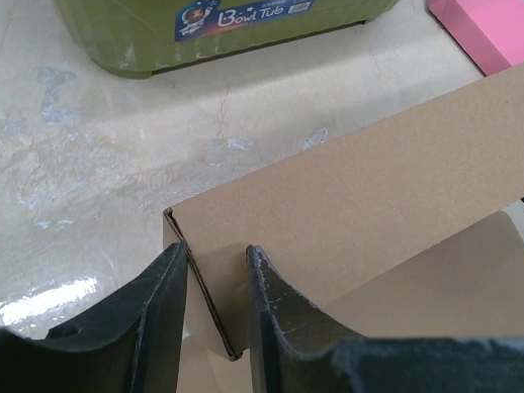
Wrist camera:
What horizontal direction, left or right, takes the green tub at [147, 6] to the pink block at [485, 14] in this picture? Format: JSON
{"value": "right"}
So in this frame, is the gripper off to the right or the left of the box at [343, 211]? Format: JSON
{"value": "left"}
Which side of the gripper jaws is the cardboard at [424, 297] on in the image, right or left? Format: JSON
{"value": "right"}
What depth direction, closer to the camera or farther from it, takes the box at [343, 211] to the cardboard at [424, 297]? Format: JSON
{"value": "farther"}
Assuming the box at [343, 211] stays put, should the cardboard at [424, 297] be carried down or up in the picture to reach it? Format: JSON
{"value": "up"}
Look at the box at [343, 211]. Is the green tub at [147, 6] farther from the camera than that, or closer? Format: JSON
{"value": "farther"}
In the image, should the green tub at [147, 6] move up or down to reach the cardboard at [424, 297]? Format: JSON
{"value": "down"}
The pink block at [485, 14] stays where it is. Does the cardboard at [424, 297] need to move up or down in the image to get there? Format: JSON
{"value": "up"}
